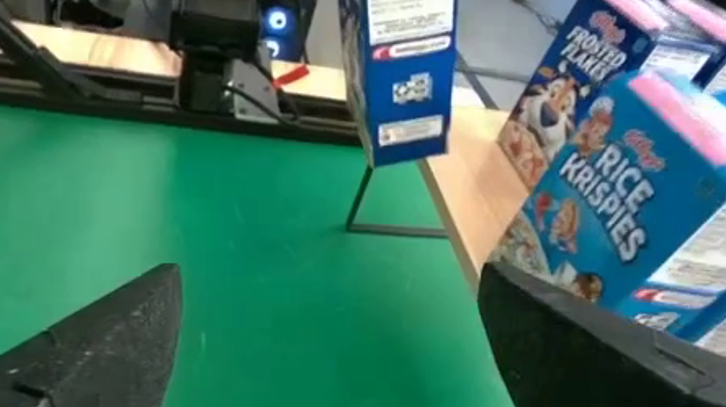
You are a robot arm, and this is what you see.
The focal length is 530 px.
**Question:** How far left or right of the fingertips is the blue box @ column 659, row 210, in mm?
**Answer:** Roughly 120 mm to the right for the blue box @ column 659, row 210.

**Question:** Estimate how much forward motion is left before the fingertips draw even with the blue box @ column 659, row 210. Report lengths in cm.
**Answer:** 8.0 cm or so.

